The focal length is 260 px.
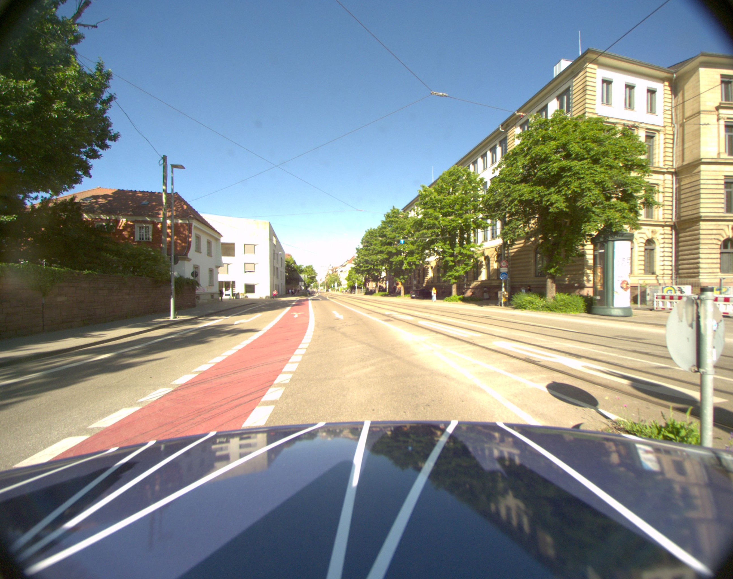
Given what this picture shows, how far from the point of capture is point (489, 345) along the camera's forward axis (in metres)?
7.62

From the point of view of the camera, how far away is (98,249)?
13.3 m

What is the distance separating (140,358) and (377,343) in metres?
6.53

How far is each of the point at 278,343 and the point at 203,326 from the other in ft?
22.4

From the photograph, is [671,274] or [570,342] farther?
[671,274]

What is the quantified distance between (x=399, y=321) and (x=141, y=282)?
50.3 ft

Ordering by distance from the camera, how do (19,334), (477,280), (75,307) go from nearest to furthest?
(19,334), (75,307), (477,280)

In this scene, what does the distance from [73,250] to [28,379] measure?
1052 cm

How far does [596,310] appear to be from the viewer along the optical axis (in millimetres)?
14130

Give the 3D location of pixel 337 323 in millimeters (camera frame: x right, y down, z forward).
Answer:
(-1502, 1533, 12731)

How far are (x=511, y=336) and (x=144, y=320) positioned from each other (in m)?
18.1

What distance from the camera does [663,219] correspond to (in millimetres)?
21904

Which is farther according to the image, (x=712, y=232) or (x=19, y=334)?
(x=712, y=232)

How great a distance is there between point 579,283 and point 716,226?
459 inches

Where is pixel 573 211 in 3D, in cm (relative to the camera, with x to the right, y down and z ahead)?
(1144, -450, 1436)

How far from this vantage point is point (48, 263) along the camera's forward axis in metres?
13.7

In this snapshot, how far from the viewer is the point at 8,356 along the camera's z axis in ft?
23.1

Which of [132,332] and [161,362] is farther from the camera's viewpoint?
[132,332]

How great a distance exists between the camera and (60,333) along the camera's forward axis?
10.2 meters

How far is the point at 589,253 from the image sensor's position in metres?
20.1

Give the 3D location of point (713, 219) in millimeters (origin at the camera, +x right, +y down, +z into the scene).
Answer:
(26858, -5674, 20021)

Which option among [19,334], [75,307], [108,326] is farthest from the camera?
[108,326]

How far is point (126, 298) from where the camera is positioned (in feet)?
45.8
